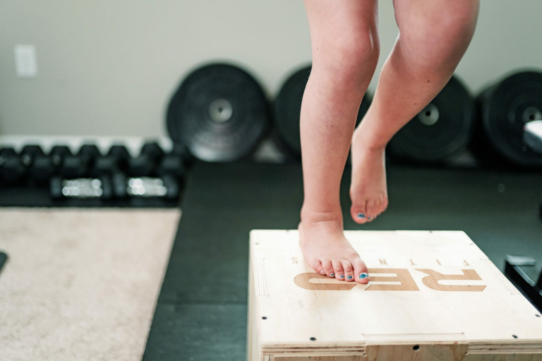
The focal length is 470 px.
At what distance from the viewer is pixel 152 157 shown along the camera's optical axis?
84.7 inches

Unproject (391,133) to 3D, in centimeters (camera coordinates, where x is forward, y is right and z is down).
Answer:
(106, 27, -11)

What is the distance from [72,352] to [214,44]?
1.71m

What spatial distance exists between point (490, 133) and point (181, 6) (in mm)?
1631

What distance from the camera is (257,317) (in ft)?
2.75

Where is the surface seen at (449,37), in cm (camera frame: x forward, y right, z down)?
(83, 31, -25)

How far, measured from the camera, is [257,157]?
2.53 metres

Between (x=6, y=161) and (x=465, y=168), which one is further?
(x=465, y=168)

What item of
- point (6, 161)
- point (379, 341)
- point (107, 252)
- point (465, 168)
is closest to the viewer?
point (379, 341)

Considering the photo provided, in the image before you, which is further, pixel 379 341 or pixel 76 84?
pixel 76 84

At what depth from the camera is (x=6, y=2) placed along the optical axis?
7.36ft

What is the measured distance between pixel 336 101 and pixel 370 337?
43 centimetres

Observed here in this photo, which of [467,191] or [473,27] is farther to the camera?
[467,191]

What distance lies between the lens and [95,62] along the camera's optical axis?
237 centimetres

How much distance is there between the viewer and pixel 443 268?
103 centimetres

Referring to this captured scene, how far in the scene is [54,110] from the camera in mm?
2428

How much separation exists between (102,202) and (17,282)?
0.62 metres

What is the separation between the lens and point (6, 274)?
4.56 ft

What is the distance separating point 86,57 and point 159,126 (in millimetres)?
490

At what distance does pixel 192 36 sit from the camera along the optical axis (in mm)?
2369

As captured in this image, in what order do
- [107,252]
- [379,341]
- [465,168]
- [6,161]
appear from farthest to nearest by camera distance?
1. [465,168]
2. [6,161]
3. [107,252]
4. [379,341]

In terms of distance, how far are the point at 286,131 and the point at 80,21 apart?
1149 mm

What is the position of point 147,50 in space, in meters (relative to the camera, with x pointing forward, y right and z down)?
(2.37, -0.63, -0.66)
